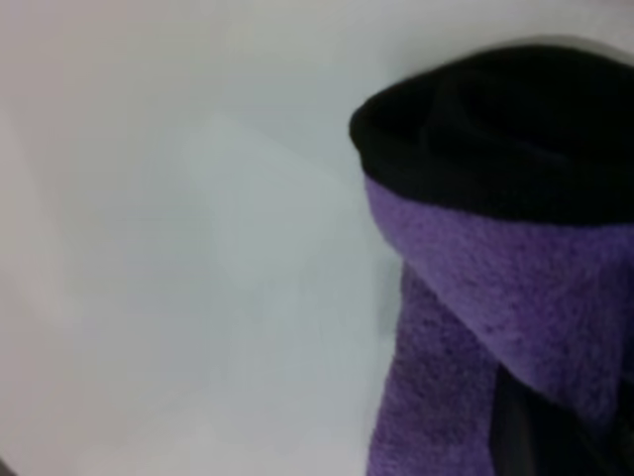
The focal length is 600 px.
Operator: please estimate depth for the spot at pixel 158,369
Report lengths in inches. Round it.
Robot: 8
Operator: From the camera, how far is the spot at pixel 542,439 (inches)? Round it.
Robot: 4
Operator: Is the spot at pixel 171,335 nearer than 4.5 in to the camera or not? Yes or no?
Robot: No
